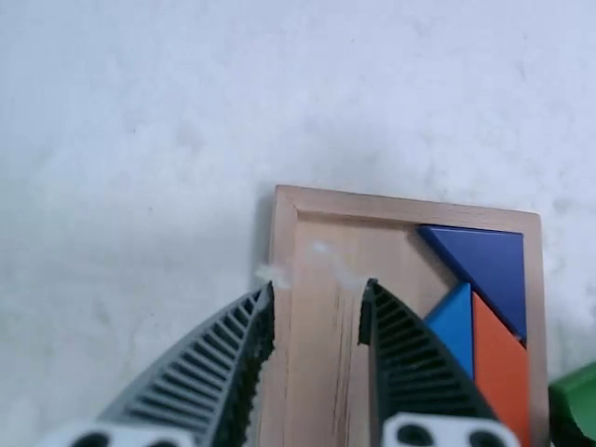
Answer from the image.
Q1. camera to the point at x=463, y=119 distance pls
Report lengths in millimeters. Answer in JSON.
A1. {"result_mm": 180}

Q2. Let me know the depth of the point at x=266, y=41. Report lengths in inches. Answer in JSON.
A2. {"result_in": 6.7}

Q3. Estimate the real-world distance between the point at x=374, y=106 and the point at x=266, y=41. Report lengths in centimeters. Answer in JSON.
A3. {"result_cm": 5.1}

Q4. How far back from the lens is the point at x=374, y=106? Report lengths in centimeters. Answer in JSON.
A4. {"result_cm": 17.4}

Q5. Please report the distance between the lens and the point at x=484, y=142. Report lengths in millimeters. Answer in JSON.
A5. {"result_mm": 181}

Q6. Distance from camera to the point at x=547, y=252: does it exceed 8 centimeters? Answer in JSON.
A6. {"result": true}

